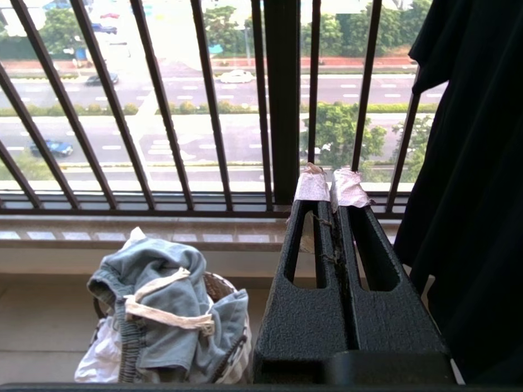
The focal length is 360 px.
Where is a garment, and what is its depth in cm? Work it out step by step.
Pixel: (148, 275)
Opposite edges: (114, 309), (246, 311)
Apparent size = sqrt((246 - 114)**2 + (311 - 309)**2) = 132 px
Real size ~ 29.4 cm
Depth = focal length * real size / apparent size = 360 * 29.4 / 132 = 80.2 cm
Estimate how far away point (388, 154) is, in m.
1.061
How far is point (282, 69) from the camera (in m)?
0.870
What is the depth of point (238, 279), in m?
1.332
